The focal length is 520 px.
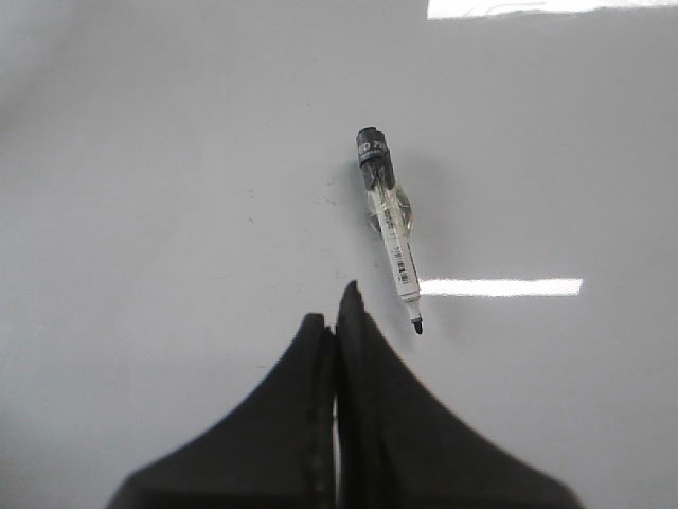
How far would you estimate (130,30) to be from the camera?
393mm

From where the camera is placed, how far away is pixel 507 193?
0.36m

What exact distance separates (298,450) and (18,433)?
0.37 metres

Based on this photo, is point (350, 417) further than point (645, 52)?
No

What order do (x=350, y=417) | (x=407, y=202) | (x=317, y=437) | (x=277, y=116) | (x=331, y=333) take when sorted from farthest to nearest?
(x=277, y=116) > (x=407, y=202) > (x=331, y=333) > (x=350, y=417) > (x=317, y=437)

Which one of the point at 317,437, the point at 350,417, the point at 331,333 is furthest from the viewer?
the point at 331,333

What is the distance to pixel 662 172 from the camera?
1.175 feet

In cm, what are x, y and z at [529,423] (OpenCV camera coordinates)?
(12.0, 12.1, 33.4)

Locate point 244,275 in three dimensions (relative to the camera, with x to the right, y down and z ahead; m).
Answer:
(-0.066, 0.029, 0.361)

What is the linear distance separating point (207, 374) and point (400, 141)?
0.21m

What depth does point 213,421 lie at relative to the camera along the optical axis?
0.35 m

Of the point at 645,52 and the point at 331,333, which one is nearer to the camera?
the point at 331,333

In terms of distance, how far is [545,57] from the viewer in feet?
1.24

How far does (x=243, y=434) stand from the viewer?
0.226ft

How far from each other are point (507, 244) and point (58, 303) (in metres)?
0.31

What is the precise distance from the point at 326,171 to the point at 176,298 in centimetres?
13.7

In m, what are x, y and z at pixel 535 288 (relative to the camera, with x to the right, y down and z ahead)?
(0.130, 0.037, 0.349)

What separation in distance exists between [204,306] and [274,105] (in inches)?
5.98

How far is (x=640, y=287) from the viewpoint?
13.60 inches

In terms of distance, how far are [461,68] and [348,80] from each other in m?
0.08

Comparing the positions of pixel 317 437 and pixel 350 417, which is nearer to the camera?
pixel 317 437

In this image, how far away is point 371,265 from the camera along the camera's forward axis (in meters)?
0.36

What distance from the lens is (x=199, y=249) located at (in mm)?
365
